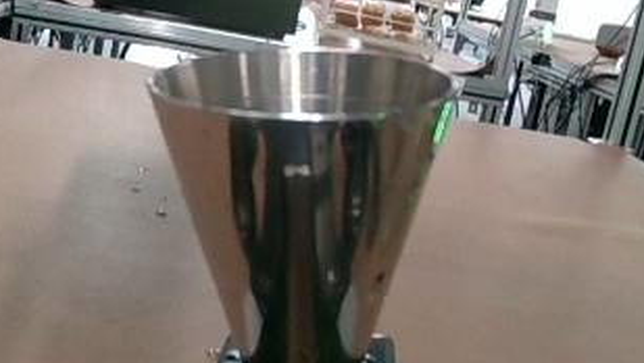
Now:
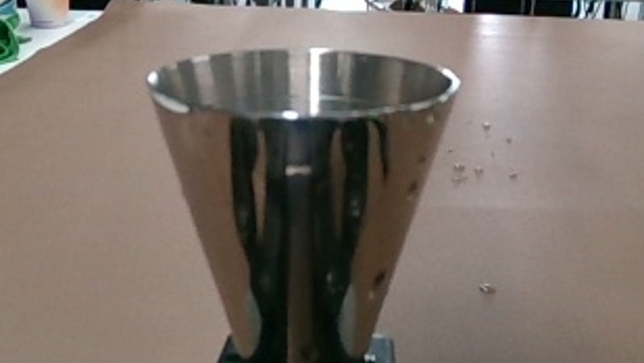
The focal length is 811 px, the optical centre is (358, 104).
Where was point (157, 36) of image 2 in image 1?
out of view
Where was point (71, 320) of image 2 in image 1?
out of view
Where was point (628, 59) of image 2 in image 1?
hidden
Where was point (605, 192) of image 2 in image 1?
hidden
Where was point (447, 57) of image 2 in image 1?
hidden
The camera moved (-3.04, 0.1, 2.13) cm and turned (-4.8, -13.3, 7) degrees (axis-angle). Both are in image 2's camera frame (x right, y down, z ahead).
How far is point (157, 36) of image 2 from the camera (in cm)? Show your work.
In image 1: out of view, so can't triangulate
Depth ~ 107.9 cm
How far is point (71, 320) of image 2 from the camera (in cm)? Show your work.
In image 1: out of view, so can't triangulate
Depth ~ 41.9 cm
